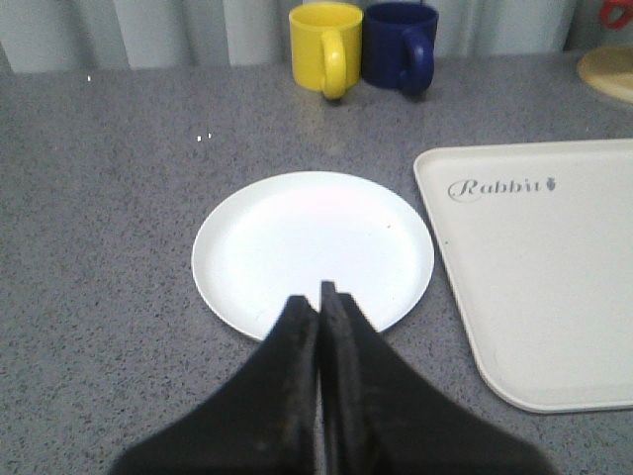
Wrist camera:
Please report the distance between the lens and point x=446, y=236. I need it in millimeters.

404 mm

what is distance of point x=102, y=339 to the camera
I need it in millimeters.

341 mm

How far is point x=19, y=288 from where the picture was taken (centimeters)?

37.8 cm

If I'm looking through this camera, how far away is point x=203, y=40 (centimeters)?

67.2 cm

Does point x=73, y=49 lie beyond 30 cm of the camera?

yes

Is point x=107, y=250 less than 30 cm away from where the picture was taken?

no

